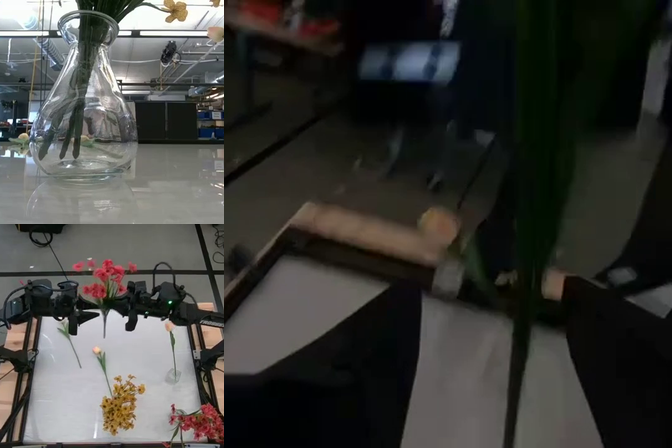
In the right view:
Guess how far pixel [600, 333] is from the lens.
8 cm.
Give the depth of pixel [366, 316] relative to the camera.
8 cm.
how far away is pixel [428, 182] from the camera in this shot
295 cm.
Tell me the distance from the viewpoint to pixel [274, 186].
245 cm.
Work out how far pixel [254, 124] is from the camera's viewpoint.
307 cm.
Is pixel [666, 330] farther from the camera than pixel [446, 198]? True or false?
False.
